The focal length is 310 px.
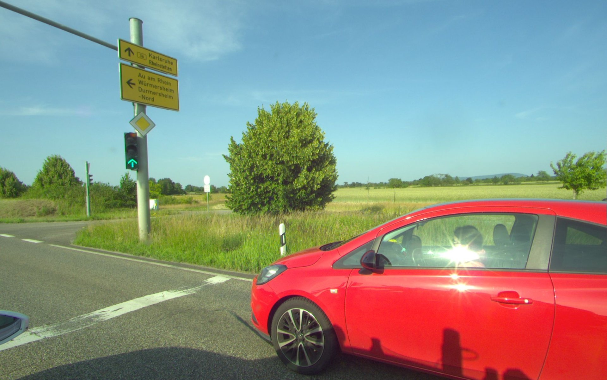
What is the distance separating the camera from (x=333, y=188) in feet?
63.1

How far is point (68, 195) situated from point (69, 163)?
15388 mm

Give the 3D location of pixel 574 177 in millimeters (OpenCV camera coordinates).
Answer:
(17721, -1141, 20296)

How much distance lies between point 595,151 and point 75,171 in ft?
171

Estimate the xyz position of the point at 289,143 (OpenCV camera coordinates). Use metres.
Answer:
(-0.82, -2.75, 17.13)

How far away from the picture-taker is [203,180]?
20494 mm

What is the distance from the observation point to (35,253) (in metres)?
8.68

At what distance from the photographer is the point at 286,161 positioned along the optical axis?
1719cm

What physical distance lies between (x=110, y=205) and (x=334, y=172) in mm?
21044

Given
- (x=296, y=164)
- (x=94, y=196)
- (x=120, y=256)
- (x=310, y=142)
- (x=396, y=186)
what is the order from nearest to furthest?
(x=120, y=256)
(x=296, y=164)
(x=310, y=142)
(x=94, y=196)
(x=396, y=186)

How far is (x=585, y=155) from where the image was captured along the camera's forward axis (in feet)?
67.7

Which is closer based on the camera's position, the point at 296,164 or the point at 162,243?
the point at 162,243

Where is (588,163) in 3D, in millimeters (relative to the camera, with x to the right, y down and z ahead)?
(18379, -1989, 20040)

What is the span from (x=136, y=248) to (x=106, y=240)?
7.17ft

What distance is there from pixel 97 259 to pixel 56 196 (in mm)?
24433

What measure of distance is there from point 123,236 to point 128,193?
23.3 m

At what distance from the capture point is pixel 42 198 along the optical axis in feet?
90.4

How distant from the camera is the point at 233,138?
18506 mm

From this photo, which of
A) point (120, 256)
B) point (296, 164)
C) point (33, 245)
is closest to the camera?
point (120, 256)

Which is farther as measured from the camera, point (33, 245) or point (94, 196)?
point (94, 196)

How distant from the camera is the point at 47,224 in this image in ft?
58.6

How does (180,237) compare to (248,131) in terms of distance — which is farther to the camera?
(248,131)

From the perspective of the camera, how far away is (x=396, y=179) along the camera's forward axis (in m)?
40.4
